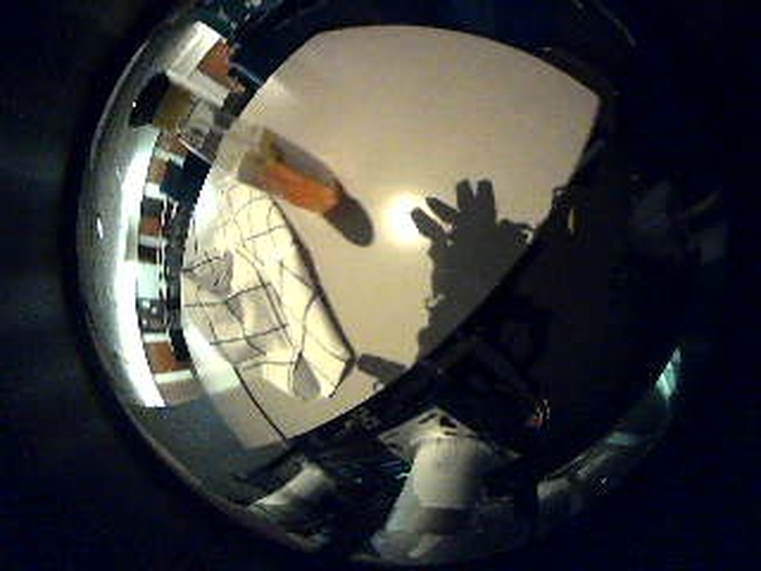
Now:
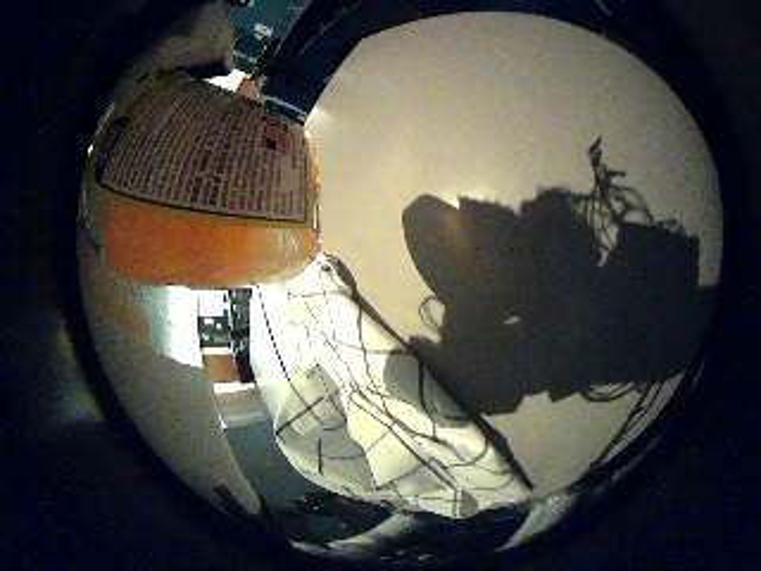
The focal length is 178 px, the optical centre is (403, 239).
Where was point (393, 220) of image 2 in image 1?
hidden
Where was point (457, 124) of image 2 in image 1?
[322, 95]
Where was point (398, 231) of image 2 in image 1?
hidden
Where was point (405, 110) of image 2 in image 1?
[307, 89]
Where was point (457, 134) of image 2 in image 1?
[320, 100]
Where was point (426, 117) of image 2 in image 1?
[313, 93]
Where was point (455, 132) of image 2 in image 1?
[319, 99]
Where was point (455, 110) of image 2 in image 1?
[325, 89]
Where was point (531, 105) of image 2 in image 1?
[354, 83]
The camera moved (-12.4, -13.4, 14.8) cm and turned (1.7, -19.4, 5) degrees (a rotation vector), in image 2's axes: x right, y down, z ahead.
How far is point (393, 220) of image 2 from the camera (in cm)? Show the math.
In image 1: hidden, so can't triangulate
Estimated depth: about 17.0 cm
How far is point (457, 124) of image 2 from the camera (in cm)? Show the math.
In image 1: (322, 95)
Lens distortion: too large to triangulate
Estimated depth: about 13.9 cm
